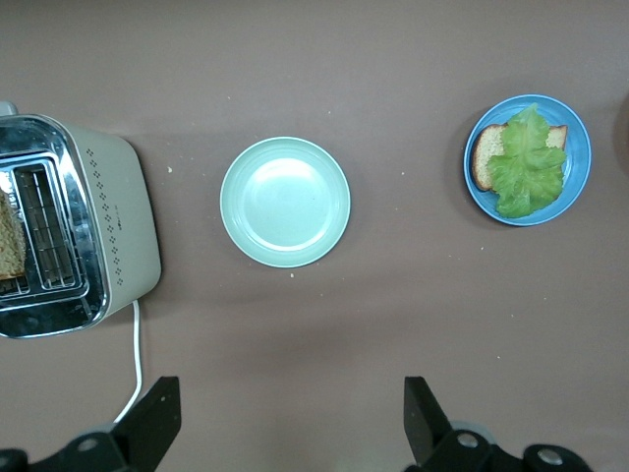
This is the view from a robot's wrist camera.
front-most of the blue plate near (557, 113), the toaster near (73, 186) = toaster
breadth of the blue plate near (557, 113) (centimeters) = 20
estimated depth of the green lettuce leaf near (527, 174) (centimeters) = 58
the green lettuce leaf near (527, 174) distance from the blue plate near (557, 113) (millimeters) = 116
